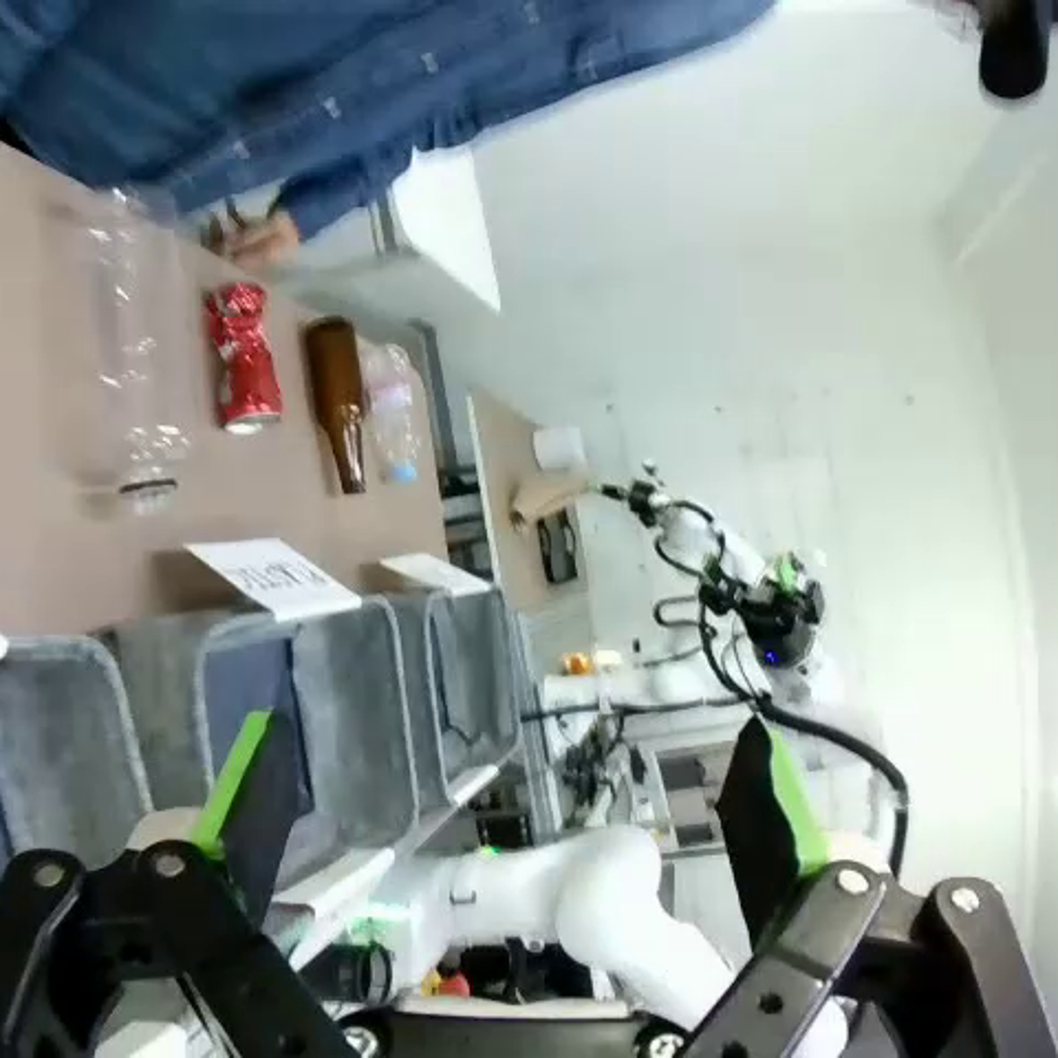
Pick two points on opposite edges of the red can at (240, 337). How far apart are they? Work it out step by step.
True size ≈ 13.4 cm
Edges: (234, 285), (253, 432)
Apparent size = √((253 - 234)² + (432 - 285)²) = 148 px
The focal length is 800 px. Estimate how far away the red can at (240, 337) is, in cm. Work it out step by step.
Distance = focal length × true size / apparent size = 800 × 13.4 / 148 = 72.4 cm
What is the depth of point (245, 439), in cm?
71.7
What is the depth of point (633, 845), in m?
0.87
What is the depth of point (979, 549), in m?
2.55
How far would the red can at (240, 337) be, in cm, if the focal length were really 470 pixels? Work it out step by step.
Distance = focal length × true size / apparent size = 470 × 13.4 / 148 = 42.6 cm
